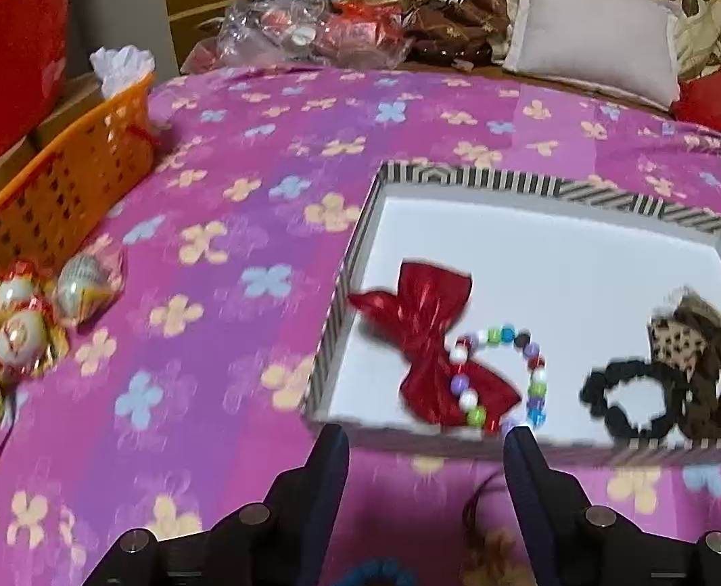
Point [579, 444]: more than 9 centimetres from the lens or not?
yes
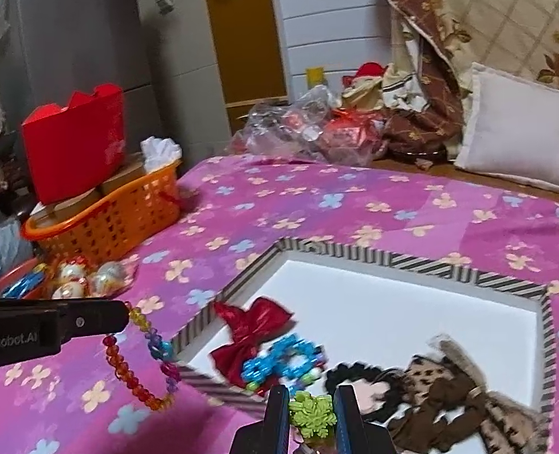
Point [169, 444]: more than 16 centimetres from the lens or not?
yes
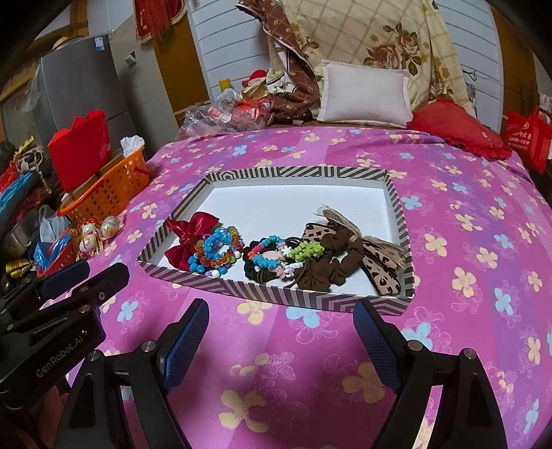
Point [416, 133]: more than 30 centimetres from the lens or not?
yes
